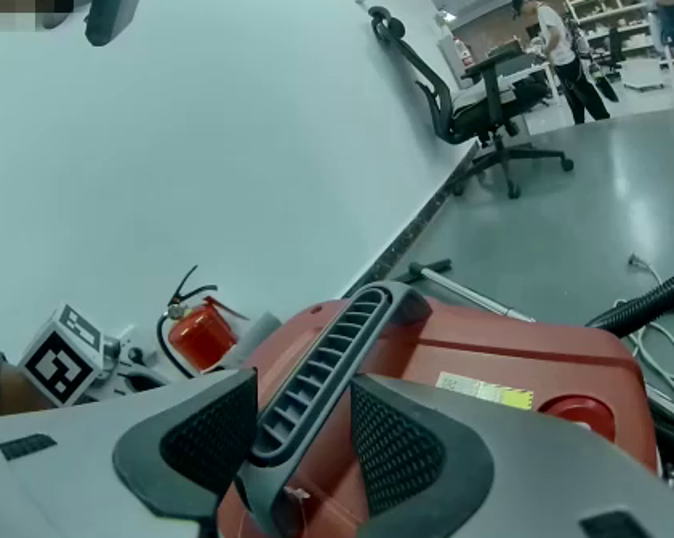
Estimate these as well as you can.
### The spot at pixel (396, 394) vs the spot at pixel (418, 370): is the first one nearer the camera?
Yes

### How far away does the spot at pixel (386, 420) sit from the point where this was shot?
About 3.3in

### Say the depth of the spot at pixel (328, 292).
About 33.1in

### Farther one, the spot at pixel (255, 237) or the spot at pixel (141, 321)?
The spot at pixel (255, 237)

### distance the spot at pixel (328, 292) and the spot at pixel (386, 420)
About 29.9in

